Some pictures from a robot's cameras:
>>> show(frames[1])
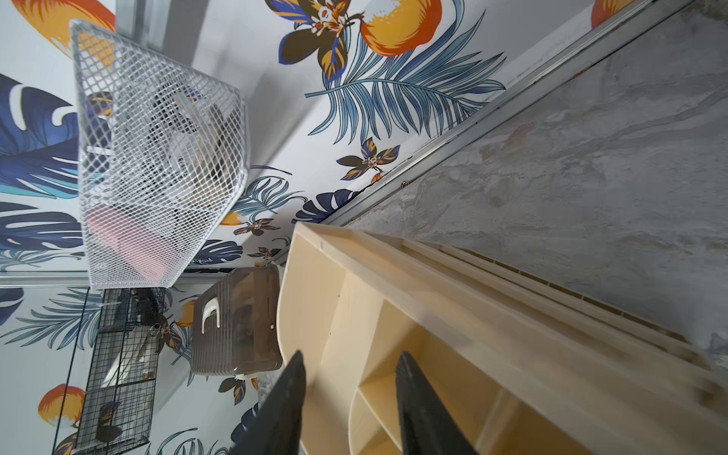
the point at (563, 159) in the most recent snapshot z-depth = 305mm
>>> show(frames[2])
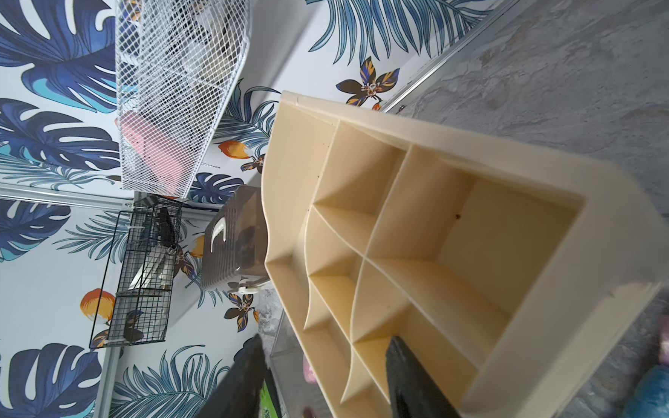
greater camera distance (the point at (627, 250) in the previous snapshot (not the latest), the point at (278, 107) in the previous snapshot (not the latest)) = the point at (278, 107) in the previous snapshot (not the latest)
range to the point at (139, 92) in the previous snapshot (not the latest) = 200mm
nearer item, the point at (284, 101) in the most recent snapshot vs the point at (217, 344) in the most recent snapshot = the point at (284, 101) in the most recent snapshot
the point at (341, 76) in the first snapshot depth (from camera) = 323mm
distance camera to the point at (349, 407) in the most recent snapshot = 150mm
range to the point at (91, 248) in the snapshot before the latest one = 271mm
